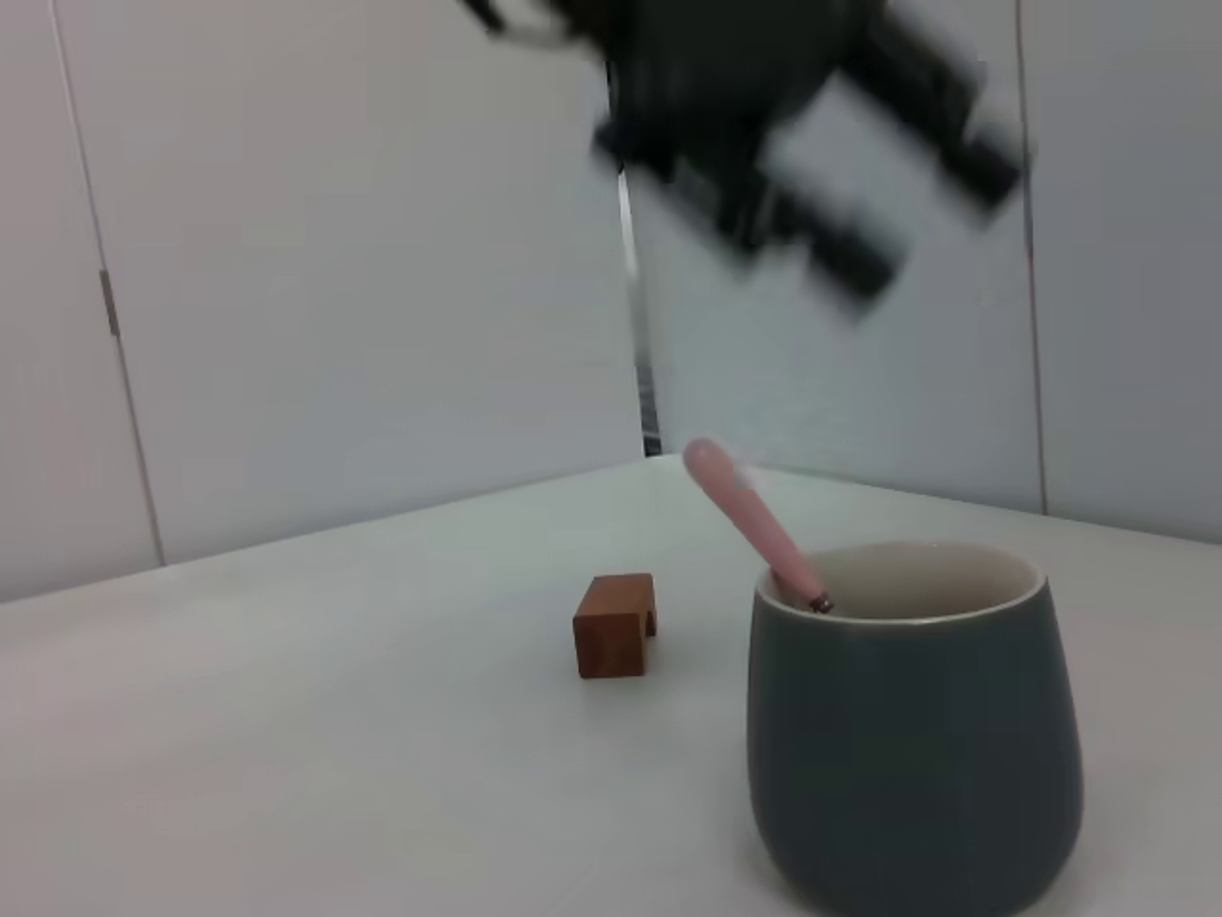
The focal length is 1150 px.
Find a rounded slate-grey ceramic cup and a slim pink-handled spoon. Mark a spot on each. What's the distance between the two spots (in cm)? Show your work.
Rounded slate-grey ceramic cup: pixel (913, 736), depth ≈ 29.4 cm
Slim pink-handled spoon: pixel (751, 518), depth ≈ 34.6 cm
Difference across the image ≈ 6.3 cm
Depth difference = 34.6 − 29.4 = 5.2 cm
Total distance = √(difference across the image² + depth difference²) = √(6.3² + 5.2²) = 8.2 cm
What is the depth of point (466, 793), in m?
0.42
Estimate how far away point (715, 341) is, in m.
0.95
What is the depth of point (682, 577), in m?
0.66
